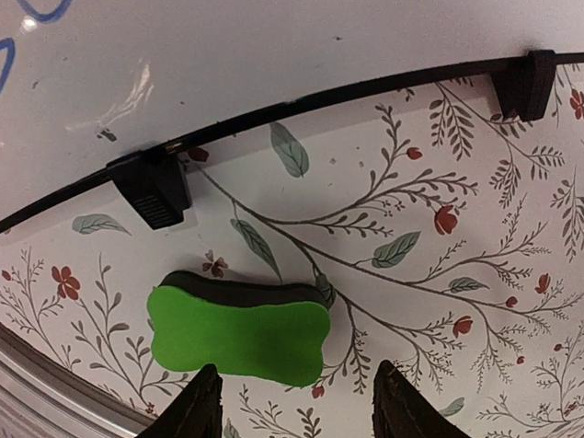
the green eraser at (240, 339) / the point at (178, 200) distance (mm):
55
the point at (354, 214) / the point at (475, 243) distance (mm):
61
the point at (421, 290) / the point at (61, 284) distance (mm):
173
